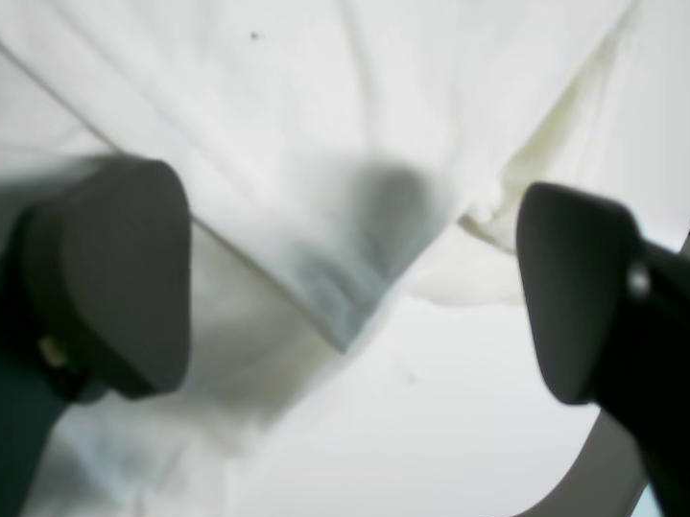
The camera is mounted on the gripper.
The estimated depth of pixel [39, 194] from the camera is 10 cm.
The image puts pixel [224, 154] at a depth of 12 cm.
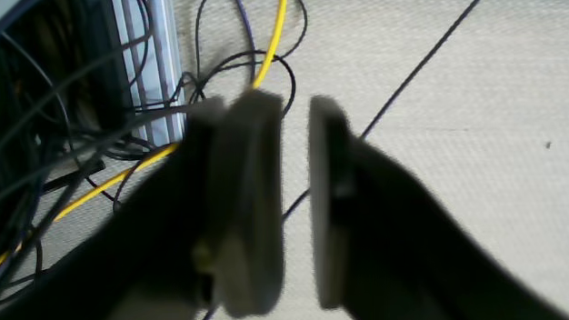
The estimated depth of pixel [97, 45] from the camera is 59 cm.
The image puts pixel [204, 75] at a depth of 65 cm.
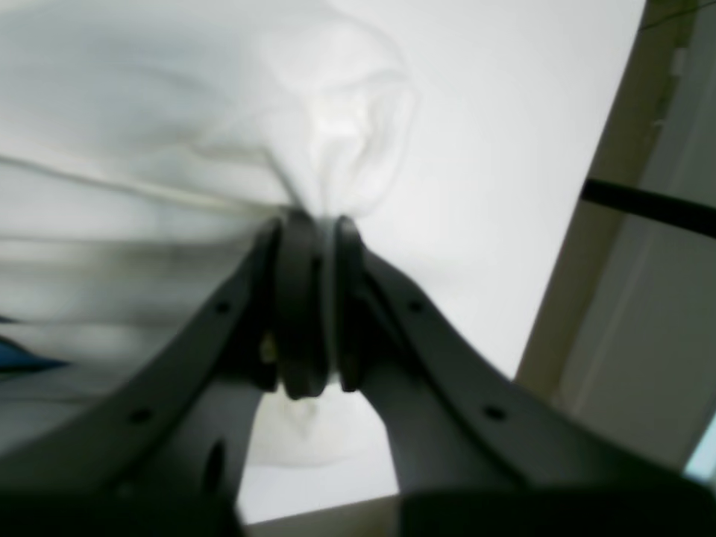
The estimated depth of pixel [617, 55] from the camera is 22 cm.
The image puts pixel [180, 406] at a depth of 6 cm.
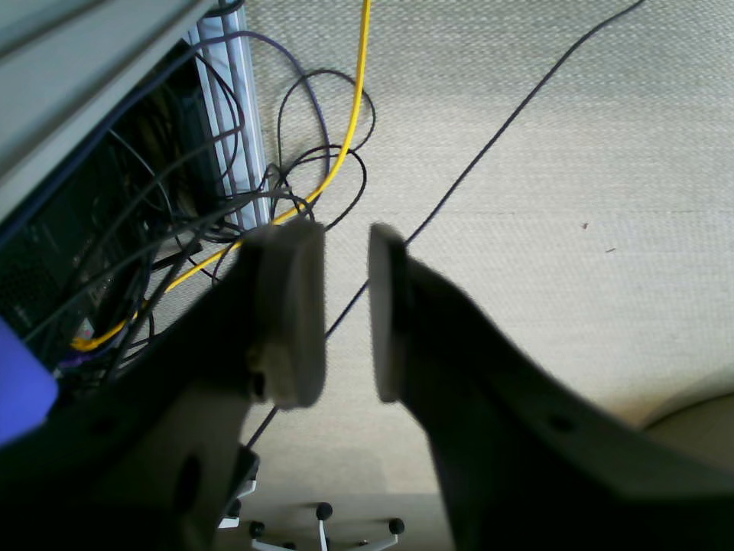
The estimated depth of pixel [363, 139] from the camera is 61 cm.
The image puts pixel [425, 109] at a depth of 58 cm.
